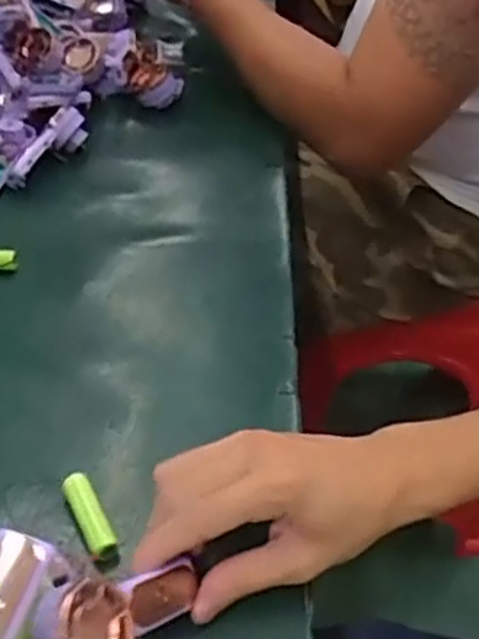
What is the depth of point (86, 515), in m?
0.425
